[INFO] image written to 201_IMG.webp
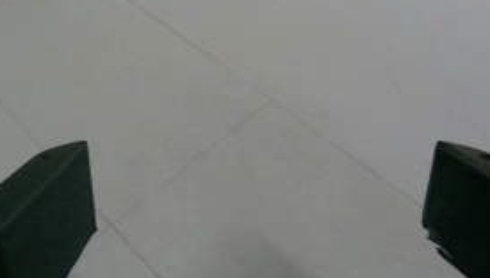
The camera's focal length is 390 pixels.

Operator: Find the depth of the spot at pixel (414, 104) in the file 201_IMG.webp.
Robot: 19.8cm
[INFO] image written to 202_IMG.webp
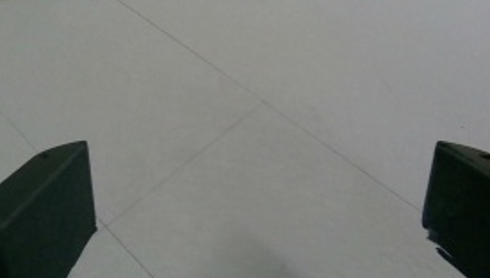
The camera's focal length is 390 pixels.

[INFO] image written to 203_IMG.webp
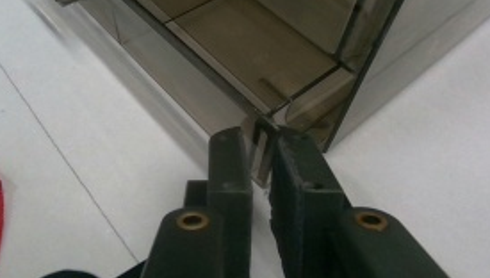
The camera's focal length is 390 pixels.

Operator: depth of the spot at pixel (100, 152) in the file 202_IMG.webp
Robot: 16.0cm
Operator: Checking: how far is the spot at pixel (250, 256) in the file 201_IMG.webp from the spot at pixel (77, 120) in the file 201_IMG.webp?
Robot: 9.4cm
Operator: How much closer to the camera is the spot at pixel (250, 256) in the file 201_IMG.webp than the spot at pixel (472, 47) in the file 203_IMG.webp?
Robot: 2.8cm
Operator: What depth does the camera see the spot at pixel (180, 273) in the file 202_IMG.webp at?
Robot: 13.5cm
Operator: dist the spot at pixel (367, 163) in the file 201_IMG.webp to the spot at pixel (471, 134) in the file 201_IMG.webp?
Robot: 5.9cm
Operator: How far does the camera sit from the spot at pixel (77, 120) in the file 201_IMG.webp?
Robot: 16.6cm
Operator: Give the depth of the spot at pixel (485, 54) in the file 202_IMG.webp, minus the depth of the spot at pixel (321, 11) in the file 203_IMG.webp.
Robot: 13.5cm
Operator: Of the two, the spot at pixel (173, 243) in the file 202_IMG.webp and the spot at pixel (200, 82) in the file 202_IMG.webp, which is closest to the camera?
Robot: the spot at pixel (173, 243) in the file 202_IMG.webp
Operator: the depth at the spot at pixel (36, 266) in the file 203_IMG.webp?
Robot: 10.5cm
